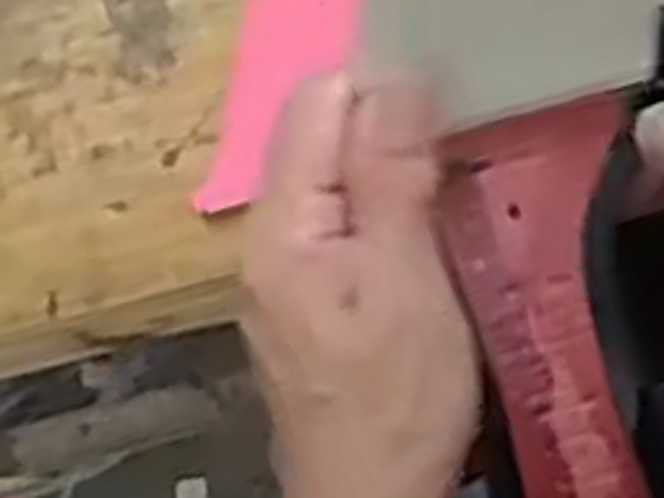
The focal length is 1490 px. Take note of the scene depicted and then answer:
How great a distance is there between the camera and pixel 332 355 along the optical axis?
0.361 metres

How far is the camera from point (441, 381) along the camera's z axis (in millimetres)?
369

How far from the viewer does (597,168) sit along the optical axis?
15.07 inches

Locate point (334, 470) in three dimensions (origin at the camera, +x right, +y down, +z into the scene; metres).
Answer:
(0.001, 0.053, 0.363)

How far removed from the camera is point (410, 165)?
36.4 cm

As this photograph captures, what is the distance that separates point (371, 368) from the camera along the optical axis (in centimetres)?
36.2

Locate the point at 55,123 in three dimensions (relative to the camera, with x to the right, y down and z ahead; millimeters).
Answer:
(-90, -42, 517)

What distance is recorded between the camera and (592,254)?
1.278 feet

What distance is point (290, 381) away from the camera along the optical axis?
0.367m

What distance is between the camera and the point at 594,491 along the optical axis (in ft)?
1.333

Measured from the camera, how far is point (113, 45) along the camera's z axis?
0.517m
